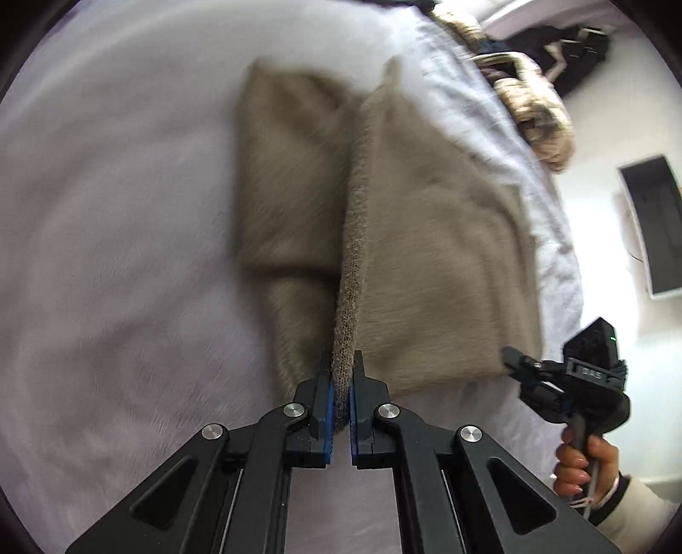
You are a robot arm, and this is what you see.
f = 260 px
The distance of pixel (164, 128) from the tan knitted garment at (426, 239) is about 0.204 m.
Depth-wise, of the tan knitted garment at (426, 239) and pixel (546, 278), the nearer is the tan knitted garment at (426, 239).
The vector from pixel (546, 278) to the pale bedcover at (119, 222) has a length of 0.613 m.
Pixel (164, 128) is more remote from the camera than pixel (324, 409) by 0.034 m.
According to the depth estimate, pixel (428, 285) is 0.183 m from the camera.
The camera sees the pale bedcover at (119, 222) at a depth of 0.097 m.
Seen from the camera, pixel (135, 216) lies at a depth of 0.103 m.
